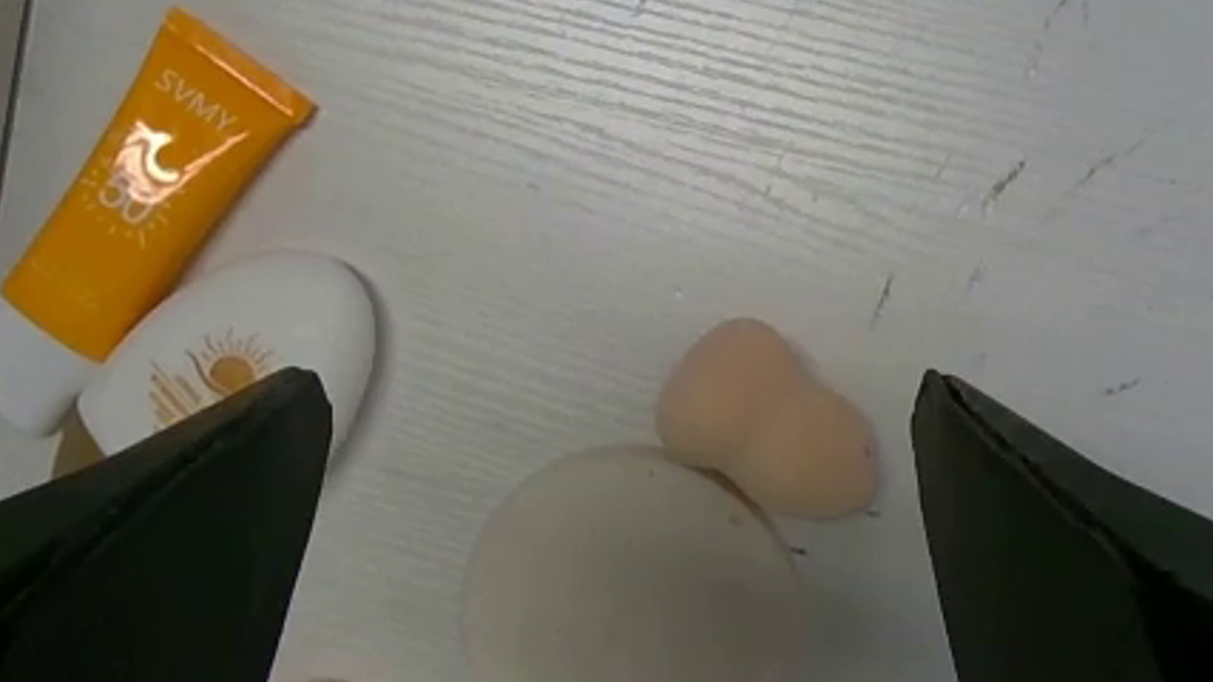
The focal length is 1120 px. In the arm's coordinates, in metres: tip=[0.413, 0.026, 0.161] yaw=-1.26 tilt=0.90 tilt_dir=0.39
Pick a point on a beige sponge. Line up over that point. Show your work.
Beige sponge: at (774, 424)
Going straight down, the gripper lands at: (687, 350)
Offset right in the picture ≈ 0.021 m
Offset up in the picture ≈ -0.016 m
Picture right, in the arm's axes = (cos(yaw), sin(yaw)) = (cos(-1.26), sin(-1.26)) = (0.306, -0.952)
Picture up, in the arm's axes = (-sin(yaw), cos(yaw)) = (0.952, 0.306)
Move = offset right × picture right + offset up × picture up = 0.021 × (0.306, -0.952) + (-0.016) × (0.952, 0.306) = (-0.009, -0.025) m
New position = tip + move = (0.413, 0.026) + (-0.009, -0.025) = (0.404, 0.001) m
Length of the move = √((-0.009)² + (-0.025)²) = 0.027 m
Lined up before the move (within 0.02 m)? 0.027 ≥ 0.02, so no
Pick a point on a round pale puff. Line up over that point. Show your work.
Round pale puff: at (629, 609)
Going straight down, the gripper lands at: (687, 350)
Offset right in the picture ≈ -0.018 m
Offset up in the picture ≈ -0.071 m
Picture right, in the arm's axes = (cos(yaw), sin(yaw)) = (cos(-1.26), sin(-1.26)) = (0.306, -0.952)
Picture up, in the arm's axes = (-sin(yaw), cos(yaw)) = (0.952, 0.306)
Move = offset right × picture right + offset up × picture up = -0.018 × (0.306, -0.952) + (-0.071) × (0.952, 0.306) = (-0.073, -0.005) m
New position = tip + move = (0.413, 0.026) + (-0.073, -0.005) = (0.340, 0.021) m
Length of the move = √((-0.073)² + (-0.005)²) = 0.073 m
Lined up before the move (within 0.02 m)? 0.073 ≥ 0.02, so no
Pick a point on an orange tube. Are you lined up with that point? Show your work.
Orange tube: at (140, 217)
Going straight down, the gripper lands at: (687, 350)
Offset right in the picture ≈ -0.145 m
Offset up in the picture ≈ 0.033 m
Picture right, in the arm's axes = (cos(yaw), sin(yaw)) = (cos(-1.26), sin(-1.26)) = (0.306, -0.952)
Picture up, in the arm's axes = (-sin(yaw), cos(yaw)) = (0.952, 0.306)
Move = offset right × picture right + offset up × picture up = -0.145 × (0.306, -0.952) + 0.033 × (0.952, 0.306) = (-0.013, 0.148) m
New position = tip + move = (0.413, 0.026) + (-0.013, 0.148) = (0.400, 0.174) m
Length of the move = √((-0.013)² + 0.148²) = 0.149 m
Lined up (within 0.02 m)? 0.149 ≥ 0.02, so no
